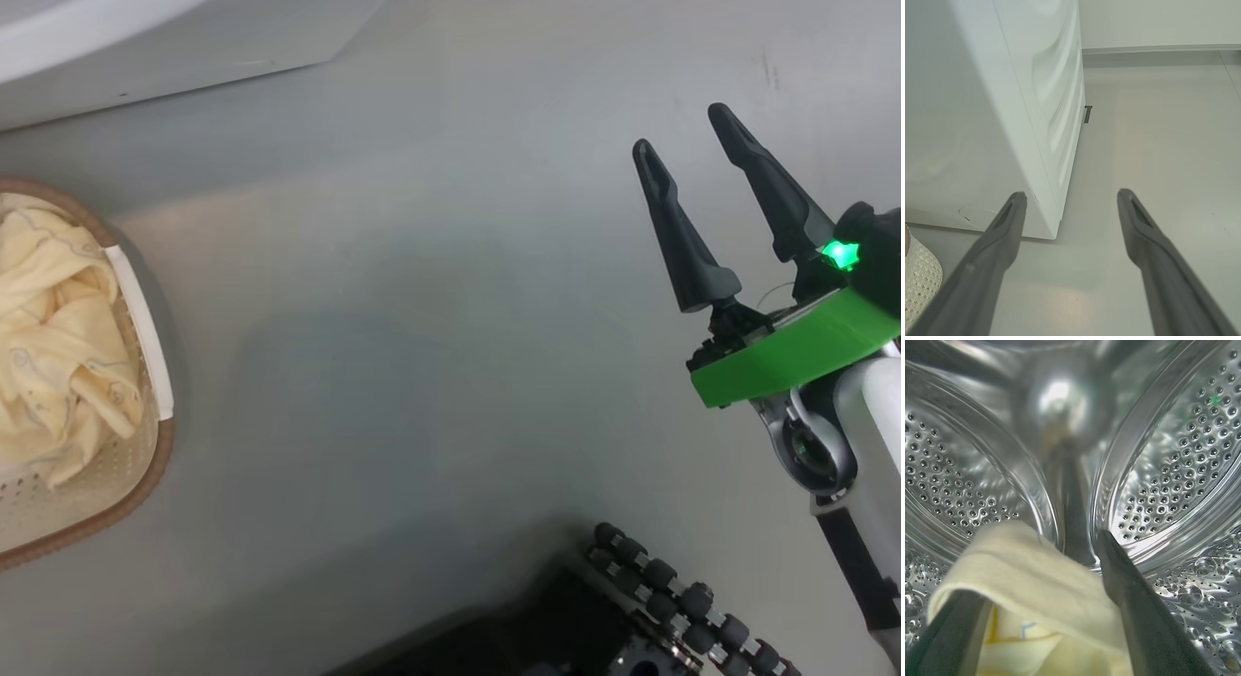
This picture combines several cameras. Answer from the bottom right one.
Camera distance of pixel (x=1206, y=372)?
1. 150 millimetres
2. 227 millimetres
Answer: 2.
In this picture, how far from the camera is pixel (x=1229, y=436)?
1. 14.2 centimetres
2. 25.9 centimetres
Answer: 2.
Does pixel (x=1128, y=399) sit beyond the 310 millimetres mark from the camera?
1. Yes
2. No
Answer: 2.
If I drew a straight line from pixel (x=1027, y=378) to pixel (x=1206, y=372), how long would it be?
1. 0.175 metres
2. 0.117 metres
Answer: 1.
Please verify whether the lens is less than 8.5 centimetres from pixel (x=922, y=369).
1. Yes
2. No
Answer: 2.
